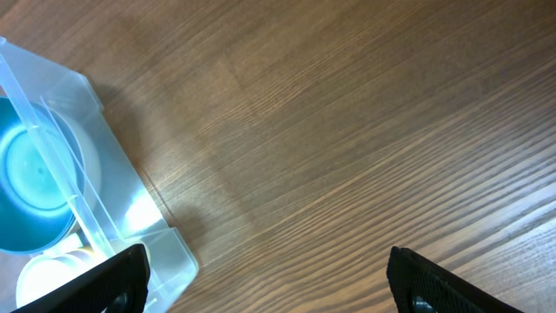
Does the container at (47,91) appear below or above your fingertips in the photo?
above

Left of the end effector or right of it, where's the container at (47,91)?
left

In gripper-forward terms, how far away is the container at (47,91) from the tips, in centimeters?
24.9

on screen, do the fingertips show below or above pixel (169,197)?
below

